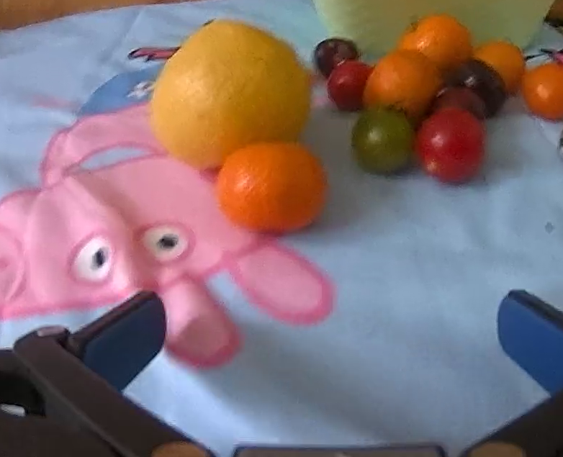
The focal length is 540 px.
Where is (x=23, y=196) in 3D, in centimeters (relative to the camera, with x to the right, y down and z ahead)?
(-11.8, -1.2, 22.4)

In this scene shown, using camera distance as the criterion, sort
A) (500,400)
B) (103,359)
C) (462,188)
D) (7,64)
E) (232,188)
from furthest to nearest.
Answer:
(7,64)
(462,188)
(232,188)
(500,400)
(103,359)

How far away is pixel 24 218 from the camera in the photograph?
0.21 m

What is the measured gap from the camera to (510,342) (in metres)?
0.13

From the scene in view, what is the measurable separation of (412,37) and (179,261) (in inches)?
6.71

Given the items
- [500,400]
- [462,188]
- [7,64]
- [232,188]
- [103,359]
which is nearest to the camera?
[103,359]

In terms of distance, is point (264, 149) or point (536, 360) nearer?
point (536, 360)

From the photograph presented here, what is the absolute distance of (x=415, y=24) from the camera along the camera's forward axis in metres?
0.27

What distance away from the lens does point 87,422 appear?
0.234 ft

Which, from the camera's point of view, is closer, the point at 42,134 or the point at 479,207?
the point at 479,207

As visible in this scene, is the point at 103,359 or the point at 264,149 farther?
the point at 264,149

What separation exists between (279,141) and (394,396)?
0.10 m

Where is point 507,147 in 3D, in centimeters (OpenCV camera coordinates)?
(10.3, -3.6, 22.8)

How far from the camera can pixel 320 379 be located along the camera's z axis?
0.496 feet

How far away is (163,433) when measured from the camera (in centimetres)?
7.0

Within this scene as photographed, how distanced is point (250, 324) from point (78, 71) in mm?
247

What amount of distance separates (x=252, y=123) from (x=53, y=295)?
0.10 metres

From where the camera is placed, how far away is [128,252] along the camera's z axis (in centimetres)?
19.0

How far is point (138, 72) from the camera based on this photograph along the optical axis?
0.32 m

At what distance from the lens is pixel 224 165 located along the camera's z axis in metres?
0.19

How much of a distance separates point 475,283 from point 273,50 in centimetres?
11.4

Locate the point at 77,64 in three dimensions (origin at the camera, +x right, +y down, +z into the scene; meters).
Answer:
(-0.146, -0.111, 0.345)

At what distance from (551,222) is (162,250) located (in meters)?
0.15
